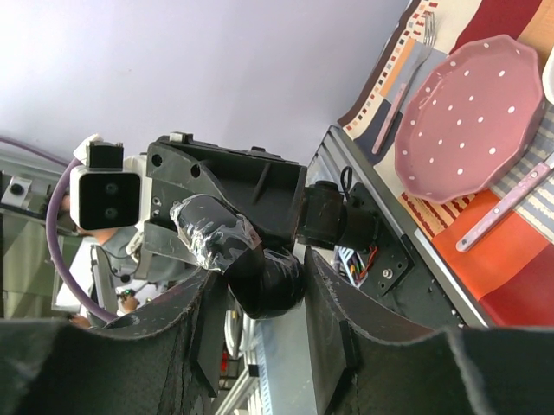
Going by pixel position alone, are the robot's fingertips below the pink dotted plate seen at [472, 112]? yes
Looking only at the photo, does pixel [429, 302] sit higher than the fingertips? no
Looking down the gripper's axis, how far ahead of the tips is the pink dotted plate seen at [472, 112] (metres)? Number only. 0.255
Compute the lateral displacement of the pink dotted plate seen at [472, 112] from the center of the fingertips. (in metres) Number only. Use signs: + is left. -0.230
